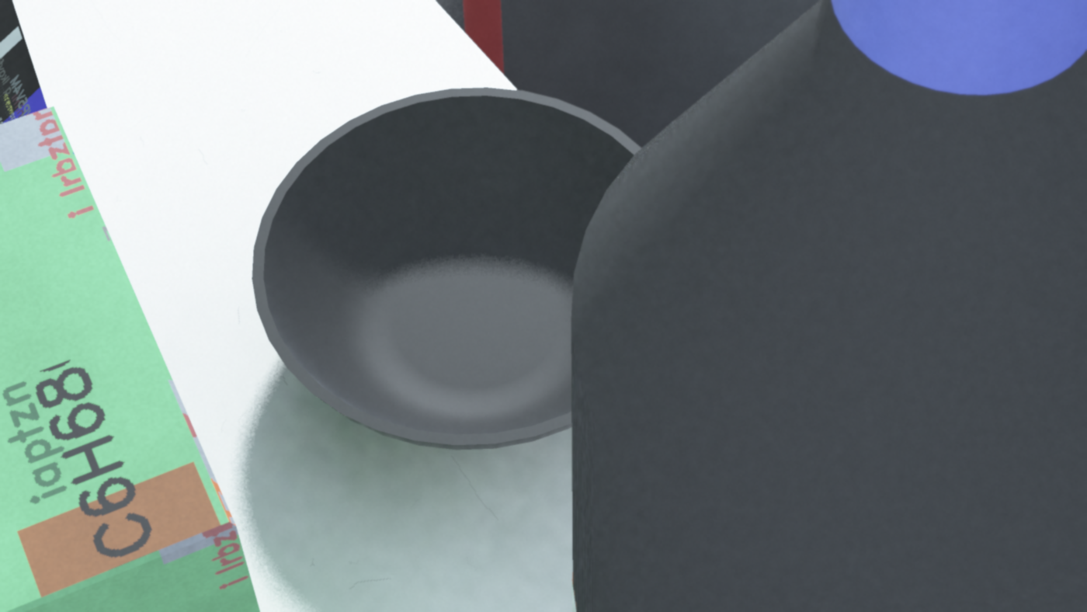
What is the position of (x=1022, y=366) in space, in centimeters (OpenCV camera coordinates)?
(5.6, 0.7, 24.6)

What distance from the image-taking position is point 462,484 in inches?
21.17

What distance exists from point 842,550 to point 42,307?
0.521 feet

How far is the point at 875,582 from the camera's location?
260 millimetres

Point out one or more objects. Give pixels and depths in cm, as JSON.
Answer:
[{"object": "bowl", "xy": [438, 263], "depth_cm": 57.2}]

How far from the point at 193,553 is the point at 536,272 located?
24.7cm

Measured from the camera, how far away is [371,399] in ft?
1.769

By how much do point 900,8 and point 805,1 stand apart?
149.1 centimetres

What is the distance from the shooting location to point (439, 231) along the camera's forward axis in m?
0.578

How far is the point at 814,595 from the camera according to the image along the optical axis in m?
0.264

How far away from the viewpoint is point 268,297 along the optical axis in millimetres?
534

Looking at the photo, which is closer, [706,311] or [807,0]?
[706,311]

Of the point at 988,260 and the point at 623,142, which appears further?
the point at 623,142

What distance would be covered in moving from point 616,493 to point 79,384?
10.9 cm

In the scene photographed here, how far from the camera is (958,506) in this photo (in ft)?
0.833

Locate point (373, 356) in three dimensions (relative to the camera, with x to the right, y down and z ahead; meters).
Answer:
(-0.045, 0.013, 0.555)

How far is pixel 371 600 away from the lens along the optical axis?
0.520 metres

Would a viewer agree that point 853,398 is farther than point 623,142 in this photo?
No
